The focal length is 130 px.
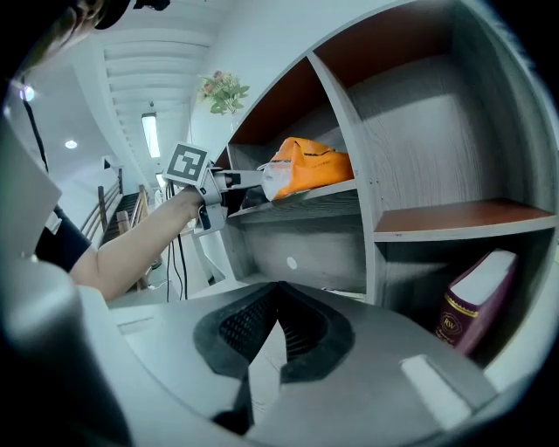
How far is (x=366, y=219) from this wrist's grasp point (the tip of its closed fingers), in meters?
0.127

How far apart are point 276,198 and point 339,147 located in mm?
190

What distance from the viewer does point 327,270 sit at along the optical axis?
362 mm

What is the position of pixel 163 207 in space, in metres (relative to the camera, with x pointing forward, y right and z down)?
(0.198, -0.215, -0.024)

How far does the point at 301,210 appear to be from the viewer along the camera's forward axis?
36.4 cm

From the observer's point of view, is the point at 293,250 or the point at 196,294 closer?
the point at 293,250

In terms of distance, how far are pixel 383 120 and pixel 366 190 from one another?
0.184m

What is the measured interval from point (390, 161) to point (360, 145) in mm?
111

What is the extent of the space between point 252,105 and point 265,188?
19.2 centimetres

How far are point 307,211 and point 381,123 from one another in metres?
0.260

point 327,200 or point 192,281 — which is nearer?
point 327,200

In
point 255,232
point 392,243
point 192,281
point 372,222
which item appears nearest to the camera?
point 372,222

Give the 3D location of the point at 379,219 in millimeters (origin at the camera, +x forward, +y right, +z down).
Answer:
(176, 154, -1)

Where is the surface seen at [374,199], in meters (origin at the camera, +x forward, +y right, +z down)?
(0.158, 0.130, -0.029)

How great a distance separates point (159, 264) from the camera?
8.271 ft

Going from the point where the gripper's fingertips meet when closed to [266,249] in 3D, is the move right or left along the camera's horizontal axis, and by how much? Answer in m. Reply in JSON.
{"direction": "left", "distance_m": 0.050}

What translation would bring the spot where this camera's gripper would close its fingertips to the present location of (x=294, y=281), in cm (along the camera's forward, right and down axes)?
(38.4, 6.7, 18.8)

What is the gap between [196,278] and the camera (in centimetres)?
97.5

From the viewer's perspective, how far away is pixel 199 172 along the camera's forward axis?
7.21 inches

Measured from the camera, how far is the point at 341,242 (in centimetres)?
31.0

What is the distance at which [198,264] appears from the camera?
3.326ft

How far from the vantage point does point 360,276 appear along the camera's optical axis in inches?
11.41

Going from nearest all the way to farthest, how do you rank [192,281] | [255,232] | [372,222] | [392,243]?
[372,222]
[392,243]
[255,232]
[192,281]

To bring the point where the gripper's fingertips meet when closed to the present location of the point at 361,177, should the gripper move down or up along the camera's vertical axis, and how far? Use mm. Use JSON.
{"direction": "up", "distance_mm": 102}

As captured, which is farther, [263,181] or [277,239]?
[277,239]

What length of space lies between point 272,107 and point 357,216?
1.000ft

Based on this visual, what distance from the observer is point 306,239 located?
1.296 ft
